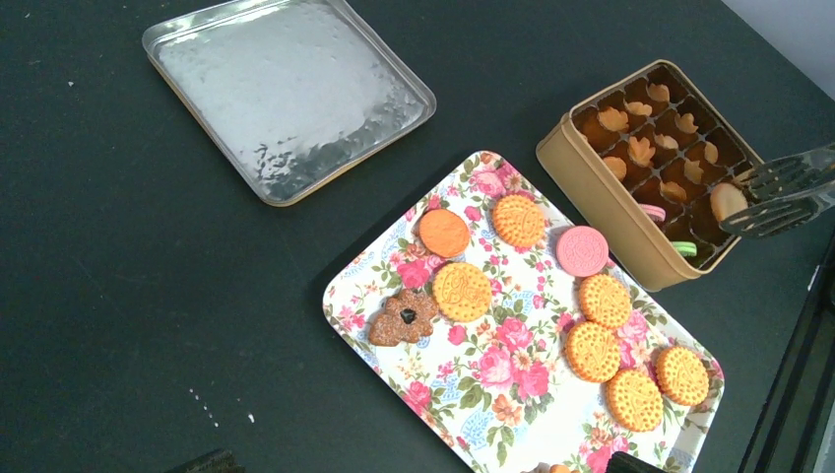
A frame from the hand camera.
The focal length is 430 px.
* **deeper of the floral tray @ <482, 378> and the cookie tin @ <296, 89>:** The cookie tin
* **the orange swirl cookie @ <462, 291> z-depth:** 33.4 cm
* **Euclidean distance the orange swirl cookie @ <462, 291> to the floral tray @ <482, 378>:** 6.7 cm
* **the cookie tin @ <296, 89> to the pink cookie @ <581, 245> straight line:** 28.2 cm
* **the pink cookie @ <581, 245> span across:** 4.6 cm
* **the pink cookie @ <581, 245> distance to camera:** 37.5 cm
